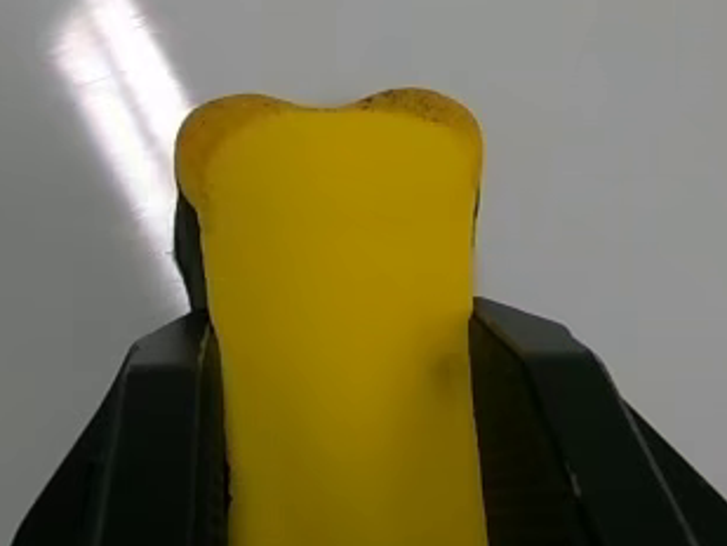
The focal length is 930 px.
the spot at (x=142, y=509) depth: 0.066 m
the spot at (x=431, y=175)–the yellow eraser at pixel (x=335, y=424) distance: 0.029 m
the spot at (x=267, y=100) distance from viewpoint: 0.103 m
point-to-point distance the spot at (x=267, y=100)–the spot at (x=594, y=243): 0.050 m
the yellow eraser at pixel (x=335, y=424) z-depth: 0.090 m
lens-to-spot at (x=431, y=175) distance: 0.102 m
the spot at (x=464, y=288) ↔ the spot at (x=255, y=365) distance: 0.024 m
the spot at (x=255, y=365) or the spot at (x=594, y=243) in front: The spot at (x=255, y=365)
